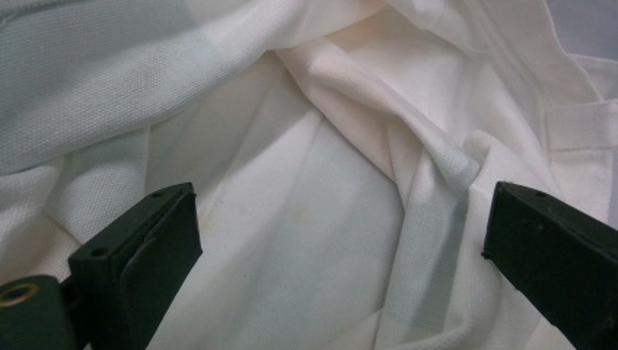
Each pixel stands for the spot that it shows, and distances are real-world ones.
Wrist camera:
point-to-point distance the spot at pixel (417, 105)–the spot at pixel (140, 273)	18 cm
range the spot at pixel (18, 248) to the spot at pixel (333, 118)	14 cm
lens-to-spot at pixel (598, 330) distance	6 cm
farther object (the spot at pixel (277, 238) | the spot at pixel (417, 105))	the spot at pixel (417, 105)
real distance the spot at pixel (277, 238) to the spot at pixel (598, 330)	11 cm
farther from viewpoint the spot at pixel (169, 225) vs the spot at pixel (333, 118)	the spot at pixel (333, 118)
